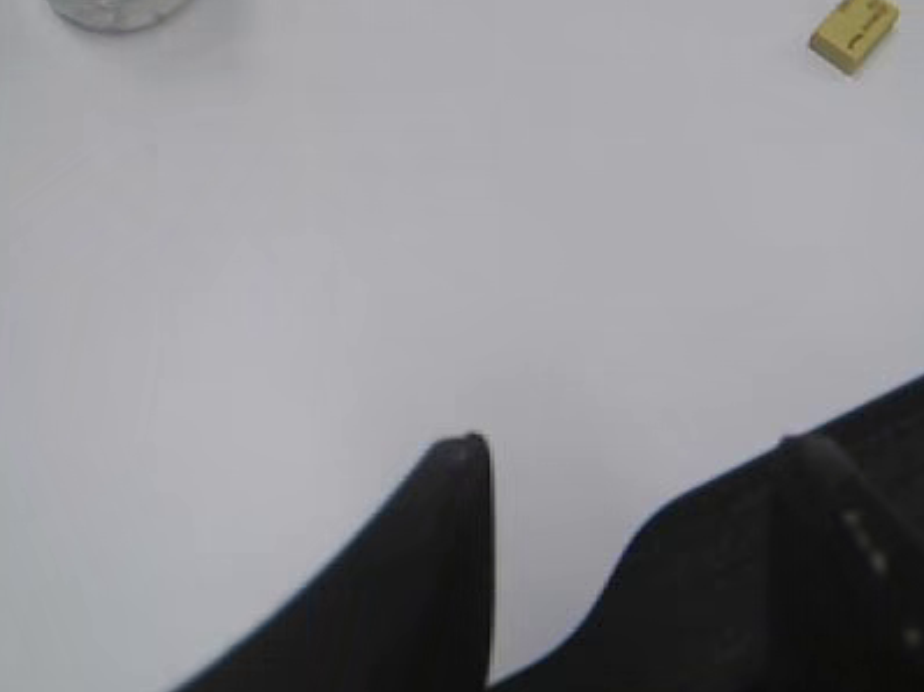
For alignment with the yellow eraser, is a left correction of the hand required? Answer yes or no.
no
